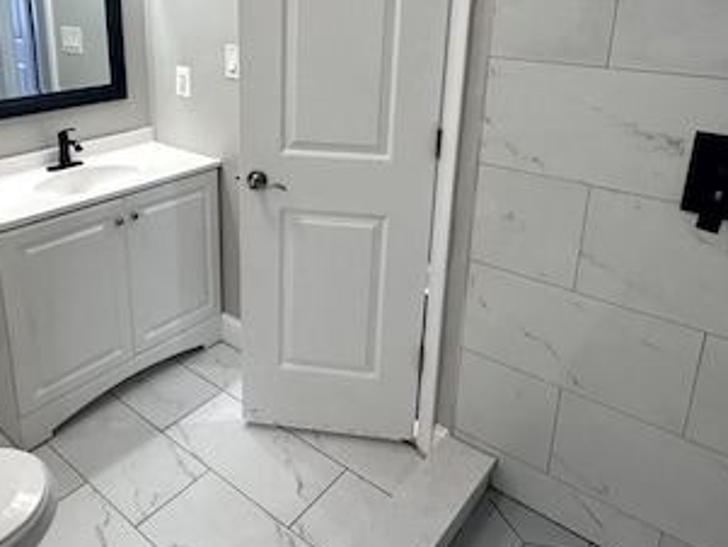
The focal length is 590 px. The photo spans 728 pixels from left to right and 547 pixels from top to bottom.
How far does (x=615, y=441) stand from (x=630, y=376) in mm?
184

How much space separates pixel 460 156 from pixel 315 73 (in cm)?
47

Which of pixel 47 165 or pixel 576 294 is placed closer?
pixel 576 294

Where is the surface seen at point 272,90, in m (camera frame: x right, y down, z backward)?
(-0.28, -0.55, -1.65)

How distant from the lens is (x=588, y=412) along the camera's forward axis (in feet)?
5.37

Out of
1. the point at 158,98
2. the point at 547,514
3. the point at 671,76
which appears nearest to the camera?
the point at 671,76

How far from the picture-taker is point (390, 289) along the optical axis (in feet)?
6.16

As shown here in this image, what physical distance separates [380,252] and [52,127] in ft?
4.34

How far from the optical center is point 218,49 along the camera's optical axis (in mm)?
2031

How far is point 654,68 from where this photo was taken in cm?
126

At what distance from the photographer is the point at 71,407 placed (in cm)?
203

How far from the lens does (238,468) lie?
2.01 meters

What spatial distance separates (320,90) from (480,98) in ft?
1.46

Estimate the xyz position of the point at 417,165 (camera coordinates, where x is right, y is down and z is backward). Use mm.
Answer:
(143, -324, -1695)

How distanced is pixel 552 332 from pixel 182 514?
1164 millimetres

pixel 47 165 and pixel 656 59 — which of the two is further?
pixel 47 165

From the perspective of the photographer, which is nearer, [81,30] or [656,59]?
[656,59]

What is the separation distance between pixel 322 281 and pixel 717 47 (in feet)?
3.93

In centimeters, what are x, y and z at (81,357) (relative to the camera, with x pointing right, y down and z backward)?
(-97, 27, -200)

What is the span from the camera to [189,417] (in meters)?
2.19

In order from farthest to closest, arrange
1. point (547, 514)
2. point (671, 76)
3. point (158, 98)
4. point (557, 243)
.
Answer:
point (158, 98)
point (547, 514)
point (557, 243)
point (671, 76)

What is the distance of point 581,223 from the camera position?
1.46 m

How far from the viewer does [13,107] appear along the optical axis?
1.88 meters
